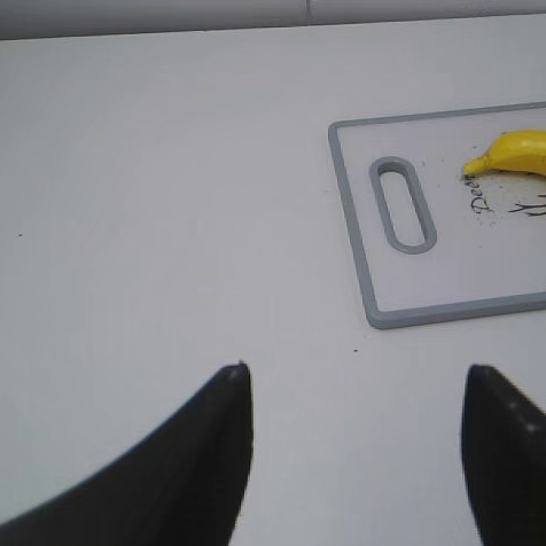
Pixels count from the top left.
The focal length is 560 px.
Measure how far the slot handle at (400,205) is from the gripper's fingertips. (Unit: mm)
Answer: roughly 359 millimetres
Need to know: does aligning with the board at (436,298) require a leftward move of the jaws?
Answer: nope
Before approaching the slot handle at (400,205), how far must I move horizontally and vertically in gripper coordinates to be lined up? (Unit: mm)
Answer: right 41 millimetres, then down 50 millimetres
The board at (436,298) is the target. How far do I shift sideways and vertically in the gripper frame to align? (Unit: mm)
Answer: right 61 millimetres, then down 97 millimetres
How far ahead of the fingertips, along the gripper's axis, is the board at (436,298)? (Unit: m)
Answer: roughly 0.269 metres
